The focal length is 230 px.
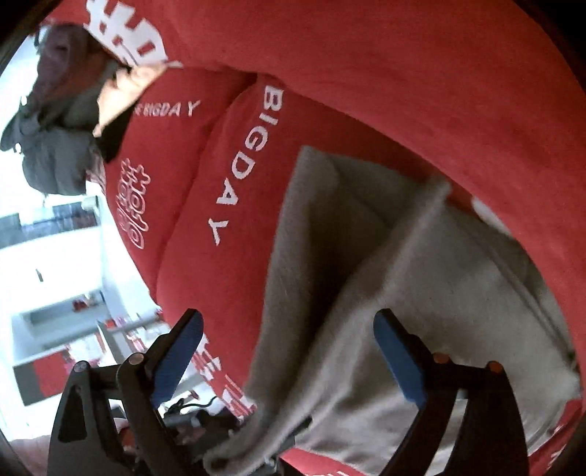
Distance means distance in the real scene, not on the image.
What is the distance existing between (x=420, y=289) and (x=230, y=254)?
0.605ft

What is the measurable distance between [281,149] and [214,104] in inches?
6.45

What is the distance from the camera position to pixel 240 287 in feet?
0.76

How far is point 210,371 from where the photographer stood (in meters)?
0.29

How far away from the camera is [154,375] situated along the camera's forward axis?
6.1 cm

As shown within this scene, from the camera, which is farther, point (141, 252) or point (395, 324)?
point (141, 252)

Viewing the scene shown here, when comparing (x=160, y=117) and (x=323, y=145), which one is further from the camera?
(x=160, y=117)

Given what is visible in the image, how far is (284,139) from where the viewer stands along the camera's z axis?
0.19m

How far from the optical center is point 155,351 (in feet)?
0.24

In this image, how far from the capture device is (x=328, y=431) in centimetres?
17.4

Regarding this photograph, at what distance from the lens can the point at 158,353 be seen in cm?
7.2

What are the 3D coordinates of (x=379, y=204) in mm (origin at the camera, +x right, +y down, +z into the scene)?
(63, -31, 146)

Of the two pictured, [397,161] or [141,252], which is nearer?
[397,161]

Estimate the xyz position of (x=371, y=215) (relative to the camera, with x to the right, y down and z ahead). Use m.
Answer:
(0.057, -0.023, 0.149)

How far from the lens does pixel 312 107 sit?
0.549 ft

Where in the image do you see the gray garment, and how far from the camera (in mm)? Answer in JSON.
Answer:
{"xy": [421, 293], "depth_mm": 134}

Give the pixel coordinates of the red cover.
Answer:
(403,92)

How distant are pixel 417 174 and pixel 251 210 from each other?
0.500 ft

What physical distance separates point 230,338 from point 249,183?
0.581 ft
